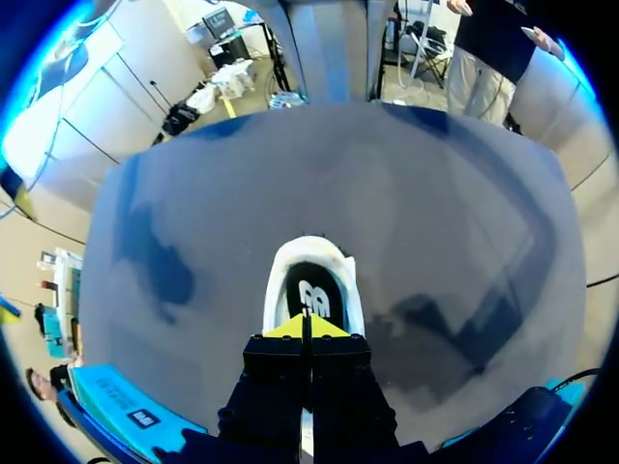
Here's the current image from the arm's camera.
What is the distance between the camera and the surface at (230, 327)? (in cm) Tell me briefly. I'd estimate 25.8 centimetres.
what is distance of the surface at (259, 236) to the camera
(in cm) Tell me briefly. The depth is 29.2 centimetres.
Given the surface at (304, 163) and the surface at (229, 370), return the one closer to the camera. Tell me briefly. the surface at (229, 370)
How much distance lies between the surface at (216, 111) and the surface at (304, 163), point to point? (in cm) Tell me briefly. Around 201.8 centimetres.
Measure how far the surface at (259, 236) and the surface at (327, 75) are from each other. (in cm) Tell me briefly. My estimate is 58.5 centimetres.
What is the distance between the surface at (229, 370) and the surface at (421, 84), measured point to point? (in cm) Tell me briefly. Roughly 238.8 centimetres in a straight line.
